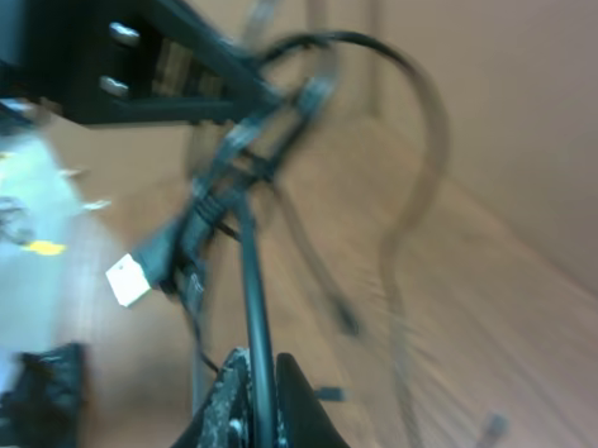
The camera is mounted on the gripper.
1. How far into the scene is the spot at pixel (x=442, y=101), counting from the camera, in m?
0.795m, roughly.
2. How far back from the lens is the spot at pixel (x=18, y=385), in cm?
Estimated at 44.2cm.
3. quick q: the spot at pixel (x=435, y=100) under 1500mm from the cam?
Yes
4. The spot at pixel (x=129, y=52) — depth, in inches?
Depth: 6.2in.
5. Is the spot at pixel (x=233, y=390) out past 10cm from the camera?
No
